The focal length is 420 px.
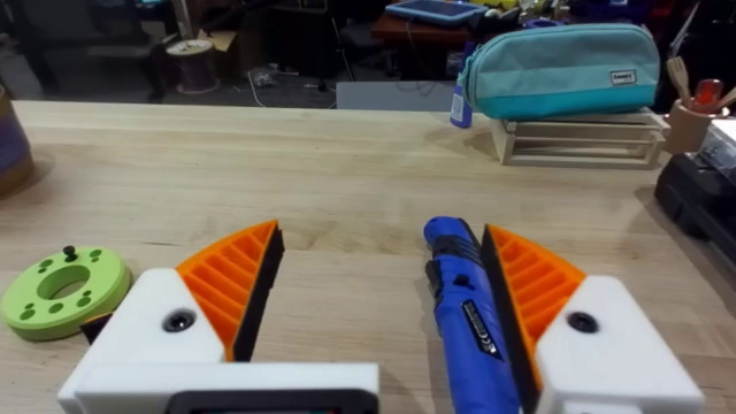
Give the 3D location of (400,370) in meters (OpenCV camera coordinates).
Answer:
(0.021, 0.125, 0.309)

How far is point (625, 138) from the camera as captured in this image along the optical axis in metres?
0.512

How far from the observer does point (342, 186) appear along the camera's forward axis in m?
0.494

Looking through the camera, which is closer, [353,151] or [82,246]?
[82,246]

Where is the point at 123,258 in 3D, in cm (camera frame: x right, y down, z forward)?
(-23.8, 5.5, 40.2)

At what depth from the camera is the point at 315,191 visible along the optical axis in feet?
1.600

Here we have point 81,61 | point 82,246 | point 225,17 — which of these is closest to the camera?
point 82,246

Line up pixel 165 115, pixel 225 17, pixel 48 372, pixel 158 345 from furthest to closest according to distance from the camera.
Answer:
pixel 225 17, pixel 165 115, pixel 48 372, pixel 158 345

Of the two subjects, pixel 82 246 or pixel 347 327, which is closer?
pixel 347 327

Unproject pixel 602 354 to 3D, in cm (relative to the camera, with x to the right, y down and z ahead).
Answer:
(5.9, 3.9, 10.8)

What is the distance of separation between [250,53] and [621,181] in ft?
10.431

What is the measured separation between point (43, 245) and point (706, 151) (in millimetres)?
662

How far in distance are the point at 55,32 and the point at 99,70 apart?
0.197 meters

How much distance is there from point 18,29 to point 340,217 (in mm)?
1990

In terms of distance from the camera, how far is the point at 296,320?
0.345m

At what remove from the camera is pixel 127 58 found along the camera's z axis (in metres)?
1.807

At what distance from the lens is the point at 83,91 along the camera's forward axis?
1.804 metres

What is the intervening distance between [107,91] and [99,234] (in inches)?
67.79

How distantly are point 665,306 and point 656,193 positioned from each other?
0.159m

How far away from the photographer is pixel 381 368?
1.020 feet

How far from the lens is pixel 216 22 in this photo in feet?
10.119

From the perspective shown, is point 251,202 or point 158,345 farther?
point 251,202

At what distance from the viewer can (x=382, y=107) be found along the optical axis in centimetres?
146.9
